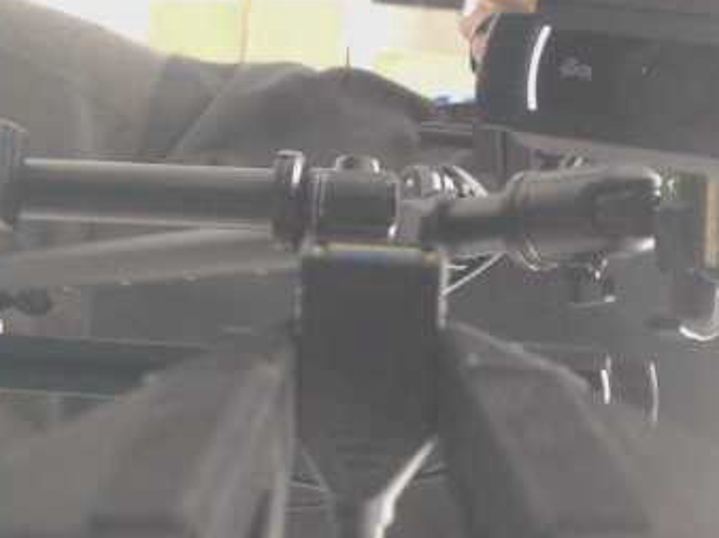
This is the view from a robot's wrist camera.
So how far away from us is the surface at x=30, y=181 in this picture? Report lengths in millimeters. 520 mm
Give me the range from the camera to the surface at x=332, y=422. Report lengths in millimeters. 160 mm
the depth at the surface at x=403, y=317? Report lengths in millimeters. 159 mm
